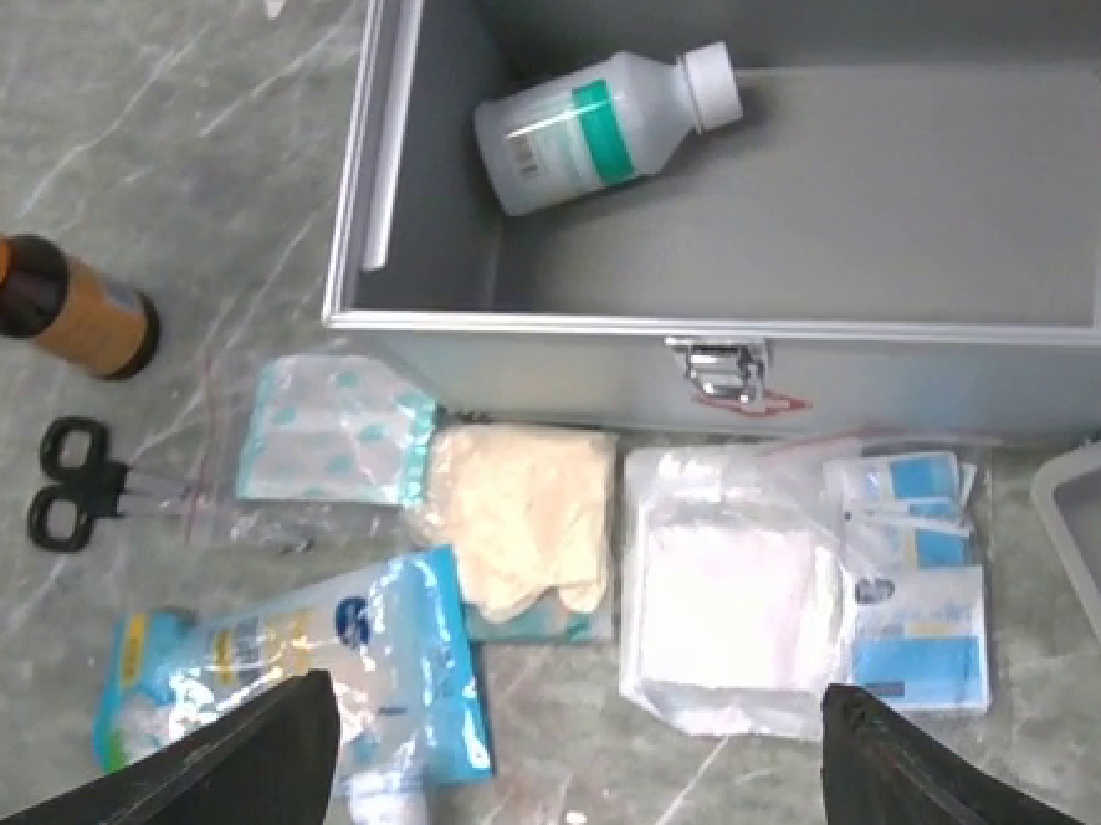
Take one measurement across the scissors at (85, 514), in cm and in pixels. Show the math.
Physical size ~ 5.1 cm
Opposite edges: (58, 554), (122, 462)
Apparent size = sqrt((122 - 58)**2 + (554 - 462)**2) = 112 px
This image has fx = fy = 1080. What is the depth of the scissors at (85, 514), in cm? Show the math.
Distance = focal length * physical size / apparent size = 1080 * 5.1 / 112 = 49.2 cm
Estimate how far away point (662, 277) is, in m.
0.438
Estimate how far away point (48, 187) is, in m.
0.523
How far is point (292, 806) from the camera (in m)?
0.132
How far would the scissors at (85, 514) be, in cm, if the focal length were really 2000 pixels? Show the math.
Distance = focal length * physical size / apparent size = 2000 * 5.1 / 112 = 91.1 cm
